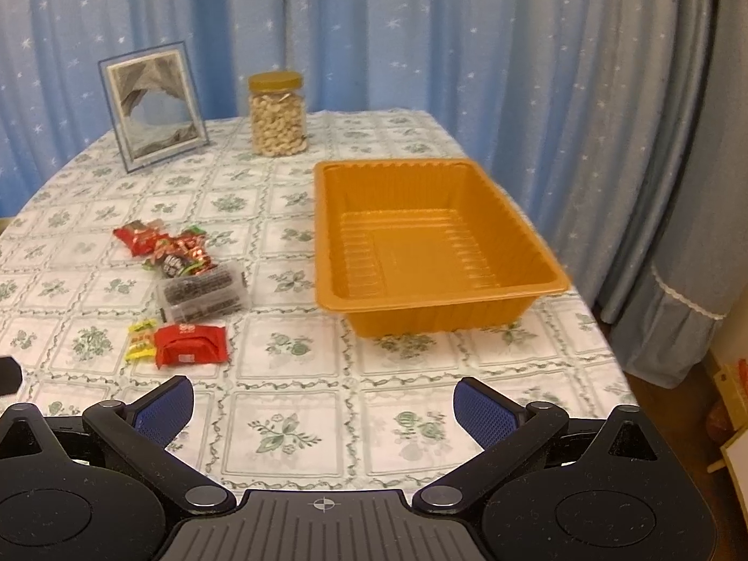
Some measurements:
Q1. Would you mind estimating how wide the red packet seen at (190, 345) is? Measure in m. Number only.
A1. 0.034

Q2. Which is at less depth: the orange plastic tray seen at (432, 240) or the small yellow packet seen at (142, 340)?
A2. small yellow packet

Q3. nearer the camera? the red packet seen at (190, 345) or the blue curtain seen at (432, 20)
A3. red packet

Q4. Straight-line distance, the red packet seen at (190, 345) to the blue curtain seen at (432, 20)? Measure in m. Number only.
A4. 0.864

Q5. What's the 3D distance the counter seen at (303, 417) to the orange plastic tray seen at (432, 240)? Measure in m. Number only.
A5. 0.271

